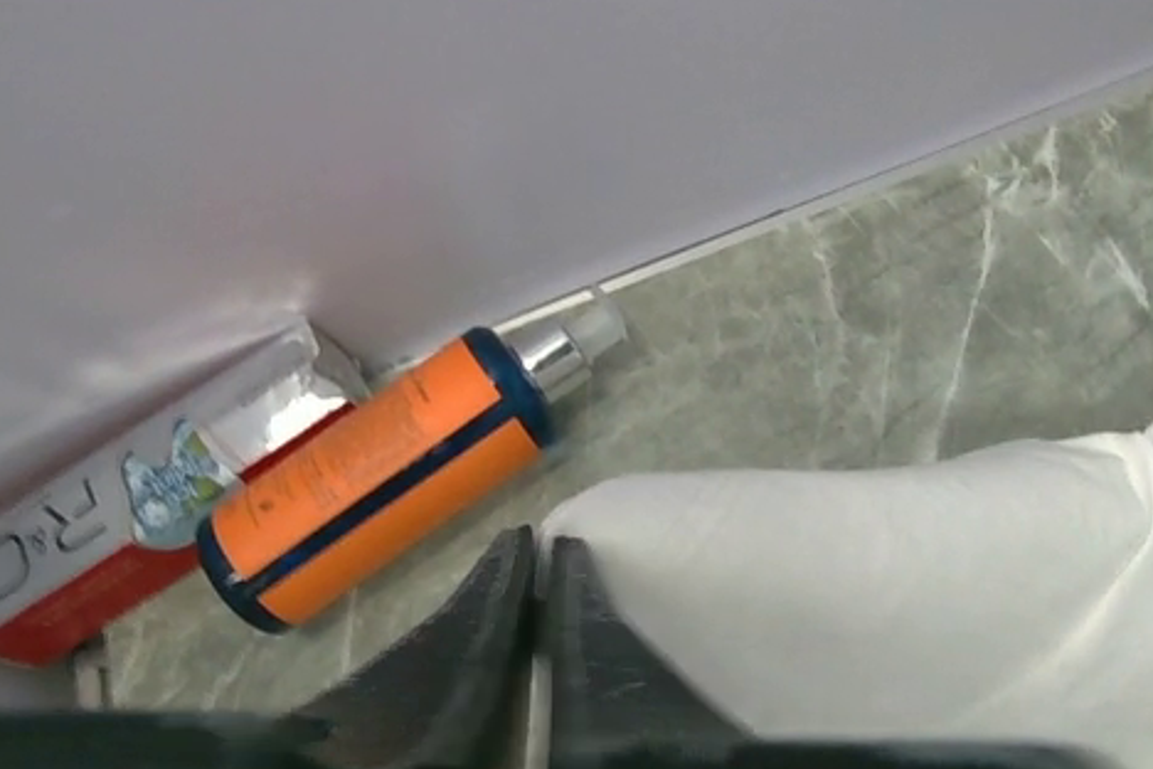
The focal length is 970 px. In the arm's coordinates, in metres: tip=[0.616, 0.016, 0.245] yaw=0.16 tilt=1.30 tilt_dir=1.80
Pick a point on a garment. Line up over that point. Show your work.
Garment: at (1146, 597)
Going straight down, the gripper lands at: (711, 734)
Error right in the image: about 0.138 m
Error up in the image: about 0.032 m
Image right, in the arm's axes = (cos(yaw), sin(yaw)) = (cos(0.16), sin(0.16)) = (0.987, 0.159)
Image up, in the arm's axes = (-sin(yaw), cos(yaw)) = (-0.159, 0.987)
Move = error right * image right + error up * image up = 0.138 * (0.987, 0.159) + 0.032 * (-0.159, 0.987) = (0.131, 0.054) m
New position = tip + move = (0.616, 0.016) + (0.131, 0.054) = (0.747, 0.070) m
Length of the move = sqrt(0.131^2 + 0.054^2) = 0.142 m
Lined up to begin with (within 0.02 m)? 0.142 >= 0.02, so no
